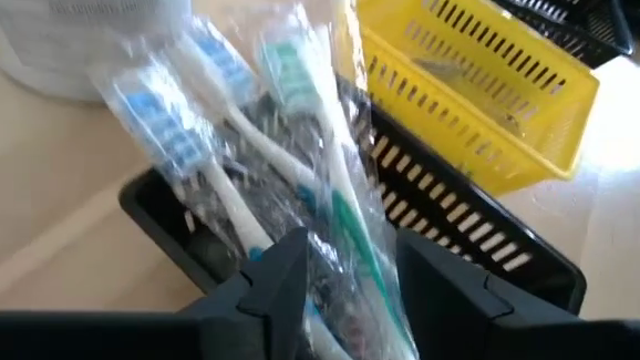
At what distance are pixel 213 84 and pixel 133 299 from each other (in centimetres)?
9.7

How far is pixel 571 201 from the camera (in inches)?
9.92

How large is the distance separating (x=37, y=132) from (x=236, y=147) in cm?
11.9

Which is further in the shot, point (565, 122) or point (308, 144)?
point (565, 122)

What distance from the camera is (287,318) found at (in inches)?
2.96

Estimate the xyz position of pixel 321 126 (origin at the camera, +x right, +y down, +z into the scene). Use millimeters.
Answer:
(1, -20, 136)

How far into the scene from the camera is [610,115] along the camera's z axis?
12.68 inches

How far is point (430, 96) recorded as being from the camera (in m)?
0.195

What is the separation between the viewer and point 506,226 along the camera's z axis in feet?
0.522

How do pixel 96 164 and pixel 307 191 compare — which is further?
pixel 96 164

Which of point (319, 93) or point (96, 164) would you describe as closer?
point (319, 93)

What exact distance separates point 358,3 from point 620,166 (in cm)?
25.2

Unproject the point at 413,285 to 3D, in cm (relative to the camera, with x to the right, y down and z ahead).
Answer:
(2.3, 2.6, 8.9)

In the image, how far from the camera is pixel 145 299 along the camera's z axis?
0.500ft

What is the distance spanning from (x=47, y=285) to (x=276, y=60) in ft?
0.429

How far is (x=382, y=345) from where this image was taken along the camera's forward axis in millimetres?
126

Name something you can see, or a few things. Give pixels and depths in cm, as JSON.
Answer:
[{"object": "wrapped toothbrush", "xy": [320, 177], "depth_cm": 13.7}, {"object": "basket", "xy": [481, 244], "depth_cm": 17.0}]

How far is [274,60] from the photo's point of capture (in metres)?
0.136
